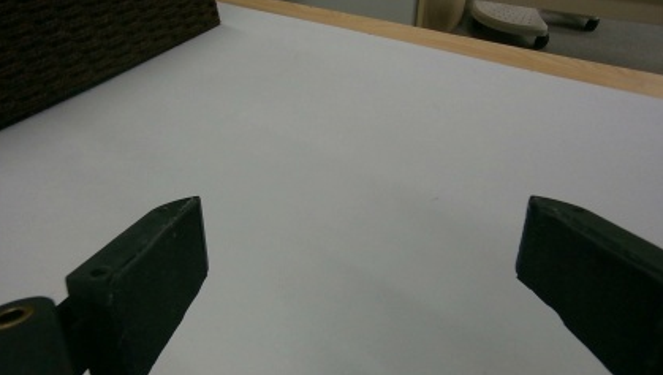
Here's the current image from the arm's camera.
Question: Tell me whether pixel (432,329) is closer to the camera than pixel (285,147).
Answer: Yes

Question: How much distance separates the camera from pixel (227,326) (inches)? Digits only.
Answer: 7.6

Question: Find the distance between pixel (329,35) and the camera. (in inches) Digits only.
Answer: 17.8

Question: In three-dimensional space, how far apart are pixel (545,336) and pixel (432,329) (inches)? Digits only.
Answer: 2.3

Question: Can you tell how far pixel (595,359) is from the camera (inches)? Digits only.
Answer: 6.7

Question: How much more distant from the viewpoint is pixel (301,100) than pixel (545,336) (inches)? Digits only.
Answer: 6.7

Question: need distance pixel (227,326) to pixel (595,359)
(in inches) Digits only.
Answer: 7.5

